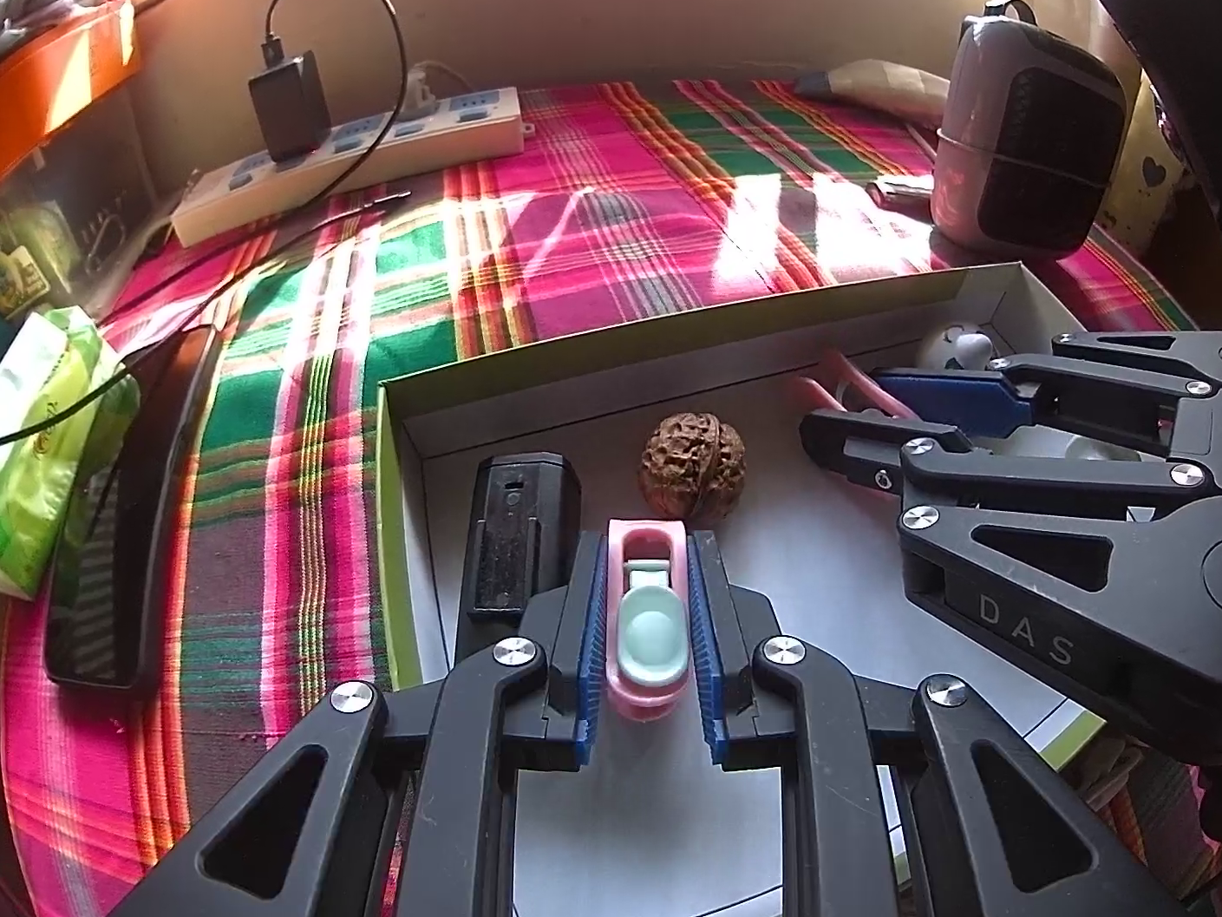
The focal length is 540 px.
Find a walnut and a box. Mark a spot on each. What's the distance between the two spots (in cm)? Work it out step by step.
Walnut: pixel (695, 454), depth ≈ 13.0 cm
Box: pixel (647, 849), depth ≈ 8.9 cm
Offset across the image ≈ 8.7 cm
Depth offset = 13.0 - 8.9 = 4.1 cm
Distance = sqrt(offset across the image^2 + depth offset^2) = sqrt(8.7^2 + 4.1^2) = 9.6 cm
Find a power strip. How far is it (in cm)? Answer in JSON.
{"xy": [479, 125], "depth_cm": 27.2}
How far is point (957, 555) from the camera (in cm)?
7.2
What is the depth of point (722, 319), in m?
0.151
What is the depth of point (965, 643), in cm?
11.8
